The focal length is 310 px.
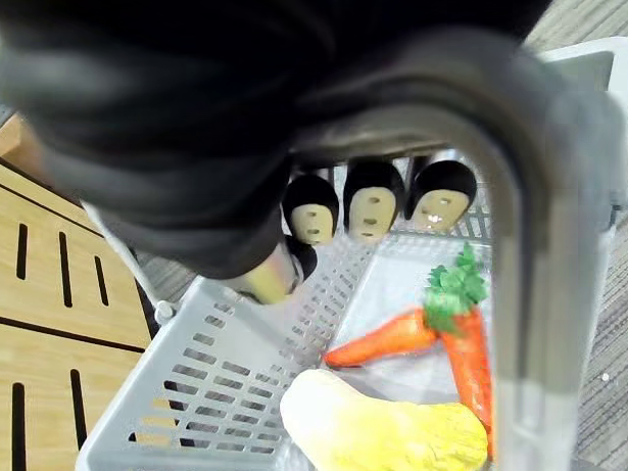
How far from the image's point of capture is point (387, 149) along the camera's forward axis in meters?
0.07

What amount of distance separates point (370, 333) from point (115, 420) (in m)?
0.24

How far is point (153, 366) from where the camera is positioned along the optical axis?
205mm

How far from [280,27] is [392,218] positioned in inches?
2.60

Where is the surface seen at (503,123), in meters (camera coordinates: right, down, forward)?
(0.031, -0.018, 0.052)

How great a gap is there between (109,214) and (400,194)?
0.08 meters

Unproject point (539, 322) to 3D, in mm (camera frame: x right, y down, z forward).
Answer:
(42, 16, 58)

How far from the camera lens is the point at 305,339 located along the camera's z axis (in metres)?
0.32

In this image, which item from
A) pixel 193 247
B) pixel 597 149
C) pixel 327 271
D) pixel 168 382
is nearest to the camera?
pixel 193 247

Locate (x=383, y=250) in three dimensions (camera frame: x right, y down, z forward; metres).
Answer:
(0.086, 0.019, 0.381)

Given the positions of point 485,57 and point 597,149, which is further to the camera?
point 597,149

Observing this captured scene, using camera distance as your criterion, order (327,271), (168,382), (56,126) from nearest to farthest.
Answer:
1. (56,126)
2. (168,382)
3. (327,271)

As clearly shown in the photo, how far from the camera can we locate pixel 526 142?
51mm

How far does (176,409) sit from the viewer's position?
8.77 inches

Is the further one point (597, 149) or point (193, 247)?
point (597, 149)

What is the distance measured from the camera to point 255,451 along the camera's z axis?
0.28 m

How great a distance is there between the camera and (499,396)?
72mm

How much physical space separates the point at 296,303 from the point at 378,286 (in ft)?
0.38

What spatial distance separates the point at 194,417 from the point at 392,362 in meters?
0.19

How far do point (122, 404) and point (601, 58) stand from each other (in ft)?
1.14

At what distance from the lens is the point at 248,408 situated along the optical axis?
272mm

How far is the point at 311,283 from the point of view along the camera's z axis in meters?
0.31

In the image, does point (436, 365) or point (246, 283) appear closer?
point (246, 283)
